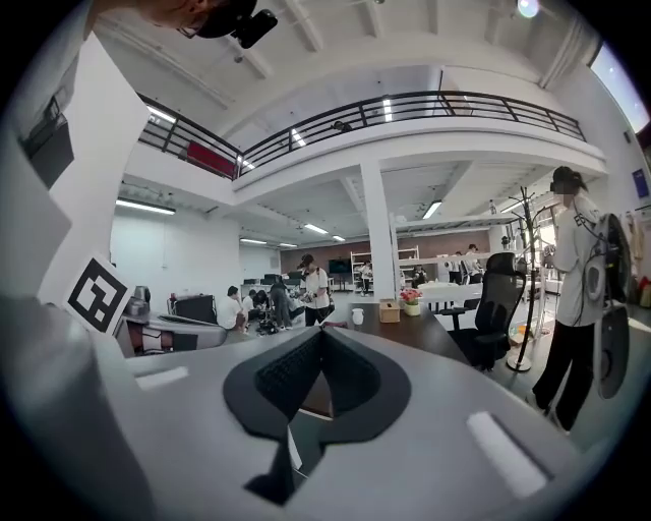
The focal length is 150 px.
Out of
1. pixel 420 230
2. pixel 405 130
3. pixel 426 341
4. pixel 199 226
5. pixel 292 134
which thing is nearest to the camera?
pixel 426 341

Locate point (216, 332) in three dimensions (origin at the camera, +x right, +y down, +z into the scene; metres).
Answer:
(-0.135, 0.095, 0.156)

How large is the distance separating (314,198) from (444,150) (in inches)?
92.90

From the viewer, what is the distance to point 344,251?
553.4cm

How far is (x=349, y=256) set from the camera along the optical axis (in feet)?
17.830

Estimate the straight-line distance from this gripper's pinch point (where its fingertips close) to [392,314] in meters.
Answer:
0.959

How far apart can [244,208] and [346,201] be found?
2.089 metres

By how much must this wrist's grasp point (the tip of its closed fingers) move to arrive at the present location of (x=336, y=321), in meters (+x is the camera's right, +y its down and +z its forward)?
(0.088, 0.406, 0.923)

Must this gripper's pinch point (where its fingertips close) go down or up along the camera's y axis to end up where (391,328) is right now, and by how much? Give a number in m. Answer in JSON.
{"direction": "down", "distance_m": 0.376}

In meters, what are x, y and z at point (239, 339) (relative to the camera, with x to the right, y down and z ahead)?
(-1.505, 1.478, 2.316)

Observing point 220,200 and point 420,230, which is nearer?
point 420,230

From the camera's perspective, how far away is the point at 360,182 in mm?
2468

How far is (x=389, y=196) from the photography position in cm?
290.4

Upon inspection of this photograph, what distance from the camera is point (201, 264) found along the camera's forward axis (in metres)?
2.834

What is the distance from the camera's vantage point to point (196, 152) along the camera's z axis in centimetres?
189.5

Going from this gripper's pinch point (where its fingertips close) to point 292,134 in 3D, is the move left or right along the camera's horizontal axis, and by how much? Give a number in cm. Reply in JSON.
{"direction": "left", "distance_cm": 53.3}

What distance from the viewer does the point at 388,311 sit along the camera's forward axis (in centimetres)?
90.6

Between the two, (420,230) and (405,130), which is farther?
(420,230)

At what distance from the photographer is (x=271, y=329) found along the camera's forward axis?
10.286ft

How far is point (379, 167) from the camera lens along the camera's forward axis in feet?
5.304

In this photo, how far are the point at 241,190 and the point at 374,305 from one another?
103.77 inches

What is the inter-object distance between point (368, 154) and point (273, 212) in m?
2.519

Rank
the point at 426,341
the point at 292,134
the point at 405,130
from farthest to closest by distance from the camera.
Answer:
the point at 292,134, the point at 405,130, the point at 426,341

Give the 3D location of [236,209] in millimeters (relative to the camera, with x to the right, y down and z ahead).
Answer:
(-1615, -860, 2525)

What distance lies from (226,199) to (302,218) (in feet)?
6.906

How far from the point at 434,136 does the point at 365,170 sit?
36.12 inches

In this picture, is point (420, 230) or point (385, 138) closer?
point (385, 138)
